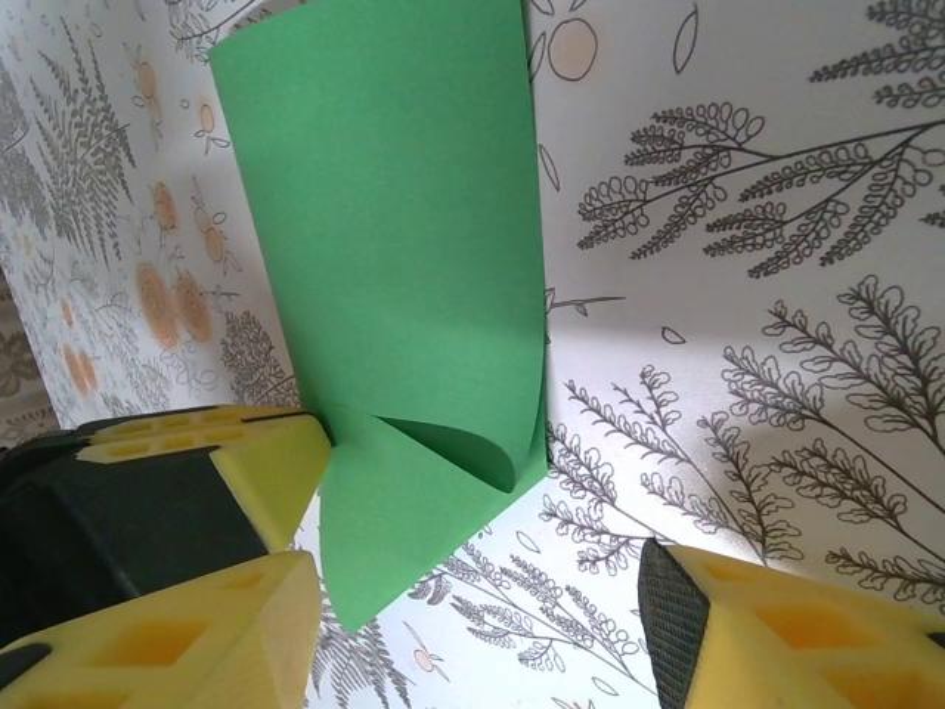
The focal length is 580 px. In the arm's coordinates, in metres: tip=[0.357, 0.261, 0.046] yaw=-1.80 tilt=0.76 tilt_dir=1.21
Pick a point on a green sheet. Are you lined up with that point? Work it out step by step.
Green sheet: pixel (378, 114)
Where the gripper would land if lowered vertically: (595, 489)
Error right in the image ≈ -0.051 m
Error up in the image ≈ 0.072 m
Image right, in the arm's axes = (cos(yaw), sin(yaw)) = (cos(-1.80), sin(-1.80)) = (-0.227, -0.974)
Image up, in the arm's axes = (-sin(yaw), cos(yaw)) = (0.974, -0.227)
Move = error right × image right + error up × image up = -0.051 × (-0.227, -0.974) + 0.072 × (0.974, -0.227) = (0.082, 0.033) m
Goal = tip + move = (0.357, 0.261) + (0.082, 0.033) = (0.439, 0.294) m
Distance to move = √(0.082² + 0.033²) = 0.088 m
Lined up (within 0.02 m)? 0.088 ≥ 0.02, so no
